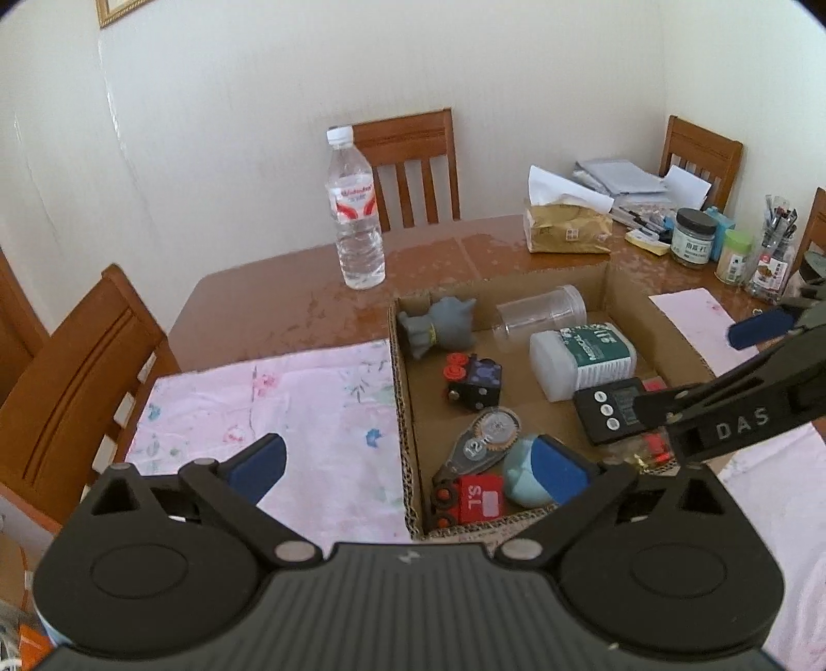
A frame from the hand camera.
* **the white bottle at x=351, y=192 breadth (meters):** 0.06
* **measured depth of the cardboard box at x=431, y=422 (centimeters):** 32
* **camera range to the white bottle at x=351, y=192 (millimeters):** 436
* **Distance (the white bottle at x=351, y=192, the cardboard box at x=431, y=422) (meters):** 0.29
